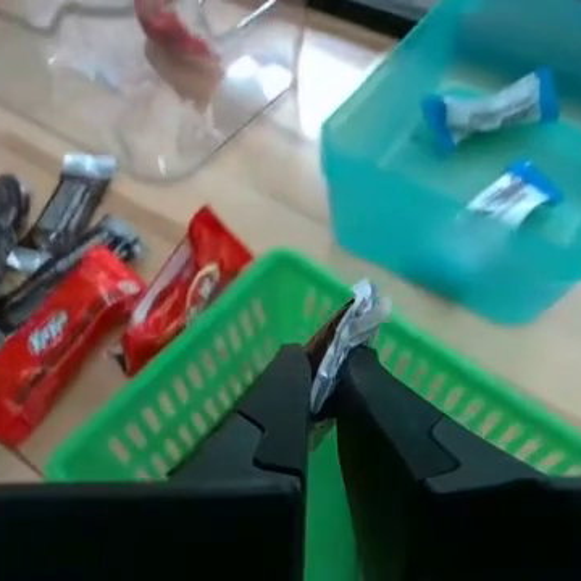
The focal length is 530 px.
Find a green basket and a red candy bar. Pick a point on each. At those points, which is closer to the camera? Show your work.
Green basket: pixel (157, 418), depth ~ 18.3 cm
Red candy bar: pixel (7, 394), depth ~ 21.4 cm
Compare the depths: 18.3 < 21.4
Closer: green basket
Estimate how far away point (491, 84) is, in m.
0.344
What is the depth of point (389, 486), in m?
0.069
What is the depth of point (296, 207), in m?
0.291
